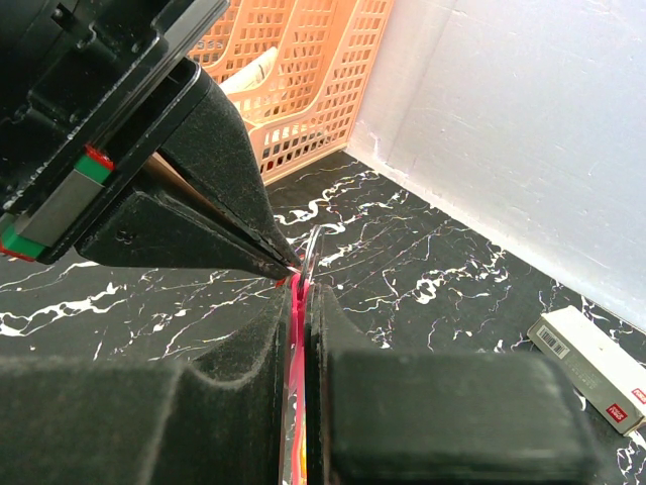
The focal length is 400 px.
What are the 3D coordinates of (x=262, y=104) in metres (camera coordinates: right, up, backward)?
(-0.086, 0.199, -0.558)

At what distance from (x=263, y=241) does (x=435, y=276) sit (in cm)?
35.2

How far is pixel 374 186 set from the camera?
587mm

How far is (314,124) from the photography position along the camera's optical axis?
544 mm

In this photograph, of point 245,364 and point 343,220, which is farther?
point 343,220

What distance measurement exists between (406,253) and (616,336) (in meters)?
0.257

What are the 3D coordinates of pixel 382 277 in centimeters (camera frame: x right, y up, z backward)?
(6.3, -3.3, -42.8)

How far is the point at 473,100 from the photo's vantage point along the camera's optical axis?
0.537 meters

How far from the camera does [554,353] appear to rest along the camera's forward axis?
387mm

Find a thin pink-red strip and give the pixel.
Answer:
[298,384]

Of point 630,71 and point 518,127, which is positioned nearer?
point 630,71

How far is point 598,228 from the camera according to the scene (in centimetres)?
49.4

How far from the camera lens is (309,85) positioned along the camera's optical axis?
24.84 inches

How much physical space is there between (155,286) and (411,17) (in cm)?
49.1

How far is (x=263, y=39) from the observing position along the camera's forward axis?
0.609 meters

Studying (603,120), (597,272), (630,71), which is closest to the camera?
(630,71)

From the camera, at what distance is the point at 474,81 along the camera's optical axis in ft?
1.732

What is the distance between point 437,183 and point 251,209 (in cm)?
52.4
